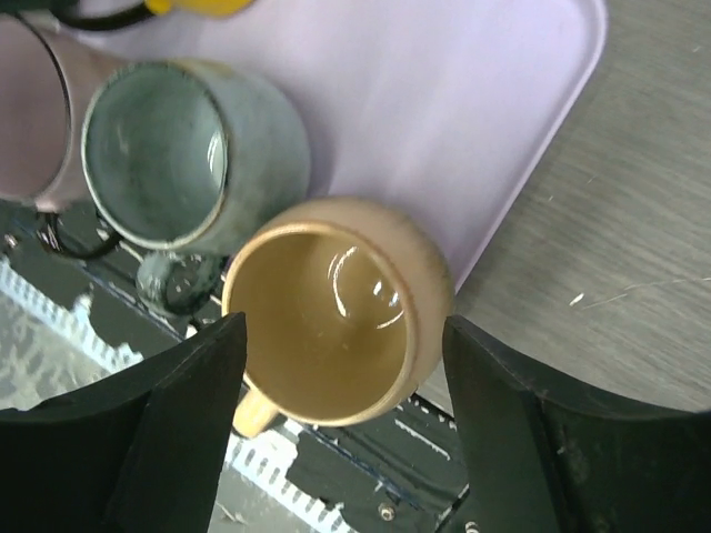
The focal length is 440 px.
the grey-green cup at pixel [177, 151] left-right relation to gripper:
left
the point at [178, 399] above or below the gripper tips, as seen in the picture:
below
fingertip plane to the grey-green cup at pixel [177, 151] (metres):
0.130
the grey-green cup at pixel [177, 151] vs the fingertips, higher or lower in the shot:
higher
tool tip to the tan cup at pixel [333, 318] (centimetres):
8.2
